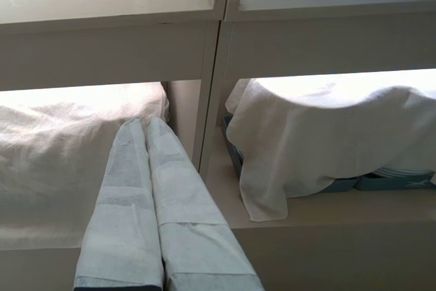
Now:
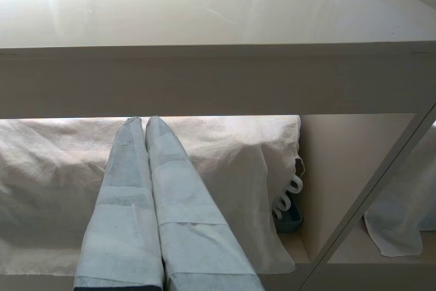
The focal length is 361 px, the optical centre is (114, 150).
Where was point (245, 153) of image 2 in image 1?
[105, 128]
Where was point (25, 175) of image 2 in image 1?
out of view
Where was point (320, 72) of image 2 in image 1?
[92, 45]
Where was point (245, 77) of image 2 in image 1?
[29, 52]
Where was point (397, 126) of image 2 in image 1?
[197, 92]
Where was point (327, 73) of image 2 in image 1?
[99, 46]
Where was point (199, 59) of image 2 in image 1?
out of view
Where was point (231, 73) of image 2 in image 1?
[15, 49]
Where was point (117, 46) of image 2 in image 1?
out of view
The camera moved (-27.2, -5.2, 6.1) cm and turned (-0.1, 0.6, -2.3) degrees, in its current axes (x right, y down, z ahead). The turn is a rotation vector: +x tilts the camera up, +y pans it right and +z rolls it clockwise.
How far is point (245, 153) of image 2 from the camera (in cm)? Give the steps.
Match in image 1: (105, 128)
Lens distortion: small
Corrected for the turn = (105, 128) rotated by (0.1, -0.6, 2.3) degrees = (102, 127)
Shift in x = 102 − 245 = -143 px
Pixels from centre = 102 − 114 = -12 px
Depth = (focal length × move right − pixels from centre × move ahead) ÷ shift = (361 × (-27.2) − (-12) × 6.1) ÷ (-143) = (-9819.2 − (-73.2)) ÷ (-143) = -9746 ÷ (-143) = 68.2 cm
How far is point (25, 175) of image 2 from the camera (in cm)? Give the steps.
Match in image 1: out of view, so can't triangulate
Depth ≈ 73.1 cm
